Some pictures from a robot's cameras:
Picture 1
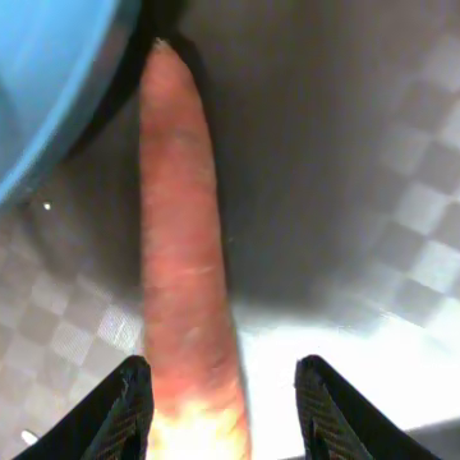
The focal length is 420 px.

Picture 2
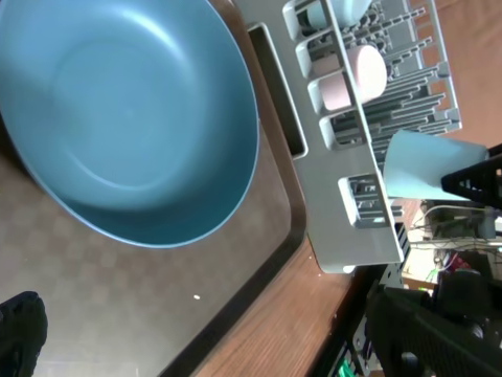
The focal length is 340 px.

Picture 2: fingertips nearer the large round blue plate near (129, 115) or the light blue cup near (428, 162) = The large round blue plate
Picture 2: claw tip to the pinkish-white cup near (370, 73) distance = 350 mm
